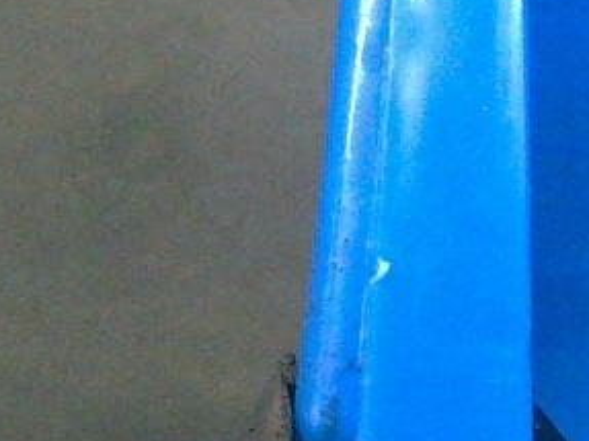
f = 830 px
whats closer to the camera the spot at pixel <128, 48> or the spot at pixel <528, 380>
spot at pixel <528, 380>
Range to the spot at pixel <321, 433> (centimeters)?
8.1
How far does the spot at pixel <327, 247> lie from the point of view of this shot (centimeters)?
9.5
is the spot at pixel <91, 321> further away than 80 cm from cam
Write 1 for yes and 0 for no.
0
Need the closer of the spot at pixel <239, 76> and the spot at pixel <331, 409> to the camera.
spot at pixel <331, 409>
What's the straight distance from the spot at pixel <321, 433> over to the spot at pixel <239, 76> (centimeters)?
50.4
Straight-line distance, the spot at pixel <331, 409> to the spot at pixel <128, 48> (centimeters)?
54.3
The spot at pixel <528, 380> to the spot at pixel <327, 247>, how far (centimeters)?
3.3
